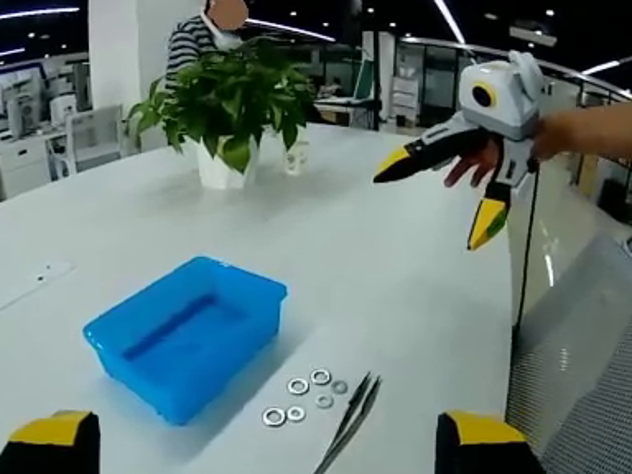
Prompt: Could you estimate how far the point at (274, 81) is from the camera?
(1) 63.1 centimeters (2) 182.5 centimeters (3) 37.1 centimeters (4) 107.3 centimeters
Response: (1)

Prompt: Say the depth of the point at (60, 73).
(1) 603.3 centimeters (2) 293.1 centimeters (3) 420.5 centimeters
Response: (3)

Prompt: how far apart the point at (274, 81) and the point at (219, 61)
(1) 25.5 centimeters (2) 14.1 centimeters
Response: (2)

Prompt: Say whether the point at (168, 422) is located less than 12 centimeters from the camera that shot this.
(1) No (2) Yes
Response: (1)

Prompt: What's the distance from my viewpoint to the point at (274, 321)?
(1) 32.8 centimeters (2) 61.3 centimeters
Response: (1)

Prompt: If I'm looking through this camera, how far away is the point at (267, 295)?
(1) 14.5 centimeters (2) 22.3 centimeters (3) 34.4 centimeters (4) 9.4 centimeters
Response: (3)

